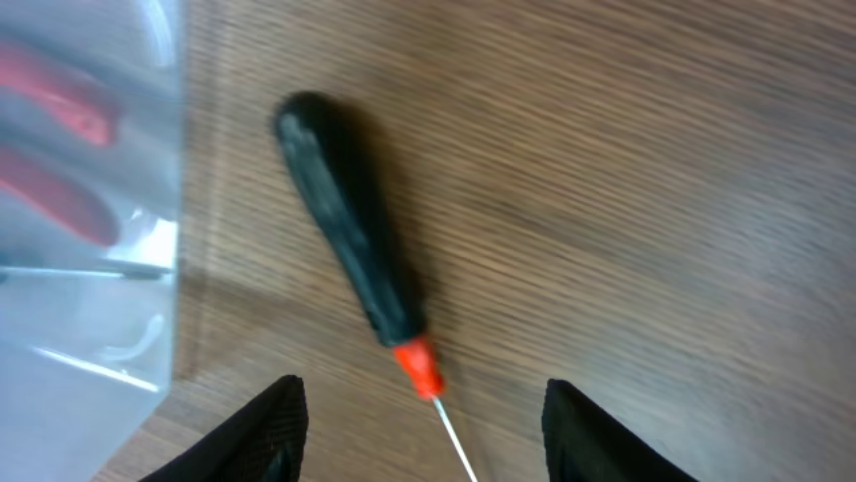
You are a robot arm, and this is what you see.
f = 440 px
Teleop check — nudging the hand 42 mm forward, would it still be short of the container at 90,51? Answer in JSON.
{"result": true}
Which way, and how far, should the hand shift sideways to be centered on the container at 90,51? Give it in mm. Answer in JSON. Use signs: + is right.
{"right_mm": -104}
